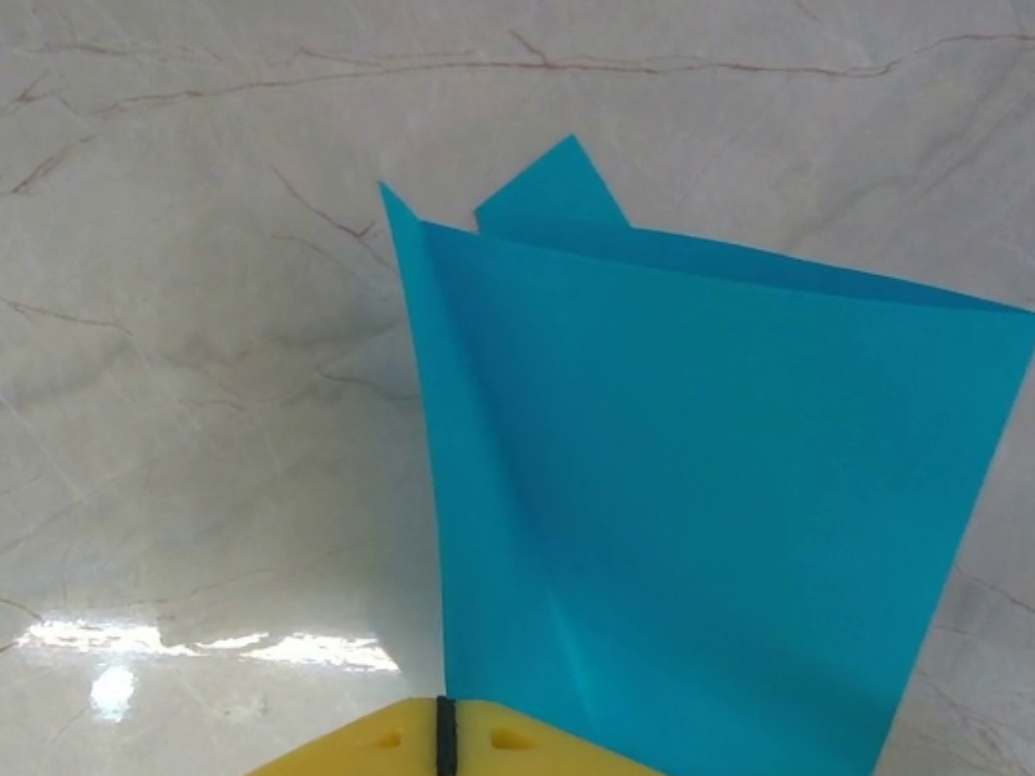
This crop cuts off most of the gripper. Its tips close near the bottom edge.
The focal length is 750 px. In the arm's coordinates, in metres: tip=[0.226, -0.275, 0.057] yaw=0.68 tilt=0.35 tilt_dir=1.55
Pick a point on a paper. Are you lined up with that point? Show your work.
Paper: at (713, 452)
Where the gripper would land: (394, 619)
Offset right in the image ≈ 0.055 m
Offset up in the image ≈ 0.029 m
Image right, in the arm's axes = (cos(yaw), sin(yaw)) = (cos(0.68), sin(0.68)) = (0.778, 0.629)
Image up, in the arm's axes = (-sin(yaw), cos(yaw)) = (-0.629, 0.778)
Move = offset right × image right + offset up × image up = 0.055 × (0.778, 0.629) + 0.029 × (-0.629, 0.778) = (0.025, 0.057) m
Target = tip + move = (0.226, -0.275) + (0.025, 0.057) = (0.251, -0.218) m
Length of the move = √(0.025² + 0.057²) = 0.062 m
Lined up (within 0.02 m)? 0.062 ≥ 0.02, so no
